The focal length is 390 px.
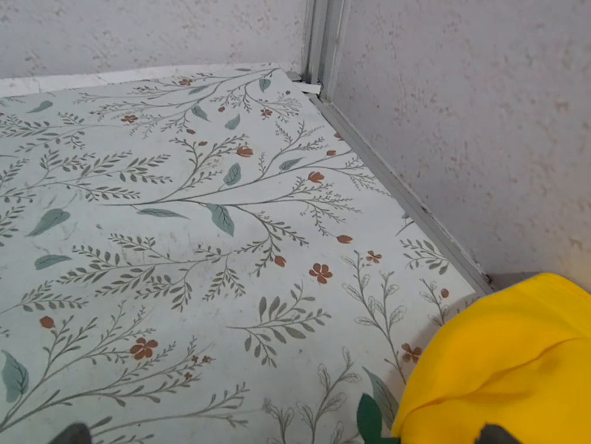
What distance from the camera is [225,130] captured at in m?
0.404

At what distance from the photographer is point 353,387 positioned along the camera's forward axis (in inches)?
9.12

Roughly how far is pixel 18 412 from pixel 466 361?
24.5cm

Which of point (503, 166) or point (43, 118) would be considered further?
point (43, 118)

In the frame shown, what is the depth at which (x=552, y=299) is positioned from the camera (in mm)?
272

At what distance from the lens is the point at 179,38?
476 millimetres

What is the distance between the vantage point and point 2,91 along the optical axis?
415mm

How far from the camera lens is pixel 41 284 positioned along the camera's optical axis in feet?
0.844

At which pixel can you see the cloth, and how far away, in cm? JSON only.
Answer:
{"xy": [579, 369], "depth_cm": 20.3}

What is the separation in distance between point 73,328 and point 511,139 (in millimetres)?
347

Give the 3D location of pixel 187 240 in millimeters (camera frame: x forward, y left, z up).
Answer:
(298, 83, -13)

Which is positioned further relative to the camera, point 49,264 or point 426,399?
point 49,264

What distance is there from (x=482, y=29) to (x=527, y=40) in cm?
4.3

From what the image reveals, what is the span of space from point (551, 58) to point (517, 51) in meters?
0.028

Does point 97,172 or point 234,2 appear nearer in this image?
point 97,172

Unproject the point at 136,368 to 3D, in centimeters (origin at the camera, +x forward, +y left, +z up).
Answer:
(22.6, 9.3, -8.0)

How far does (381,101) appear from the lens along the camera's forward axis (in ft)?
1.525

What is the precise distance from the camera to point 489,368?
219 millimetres
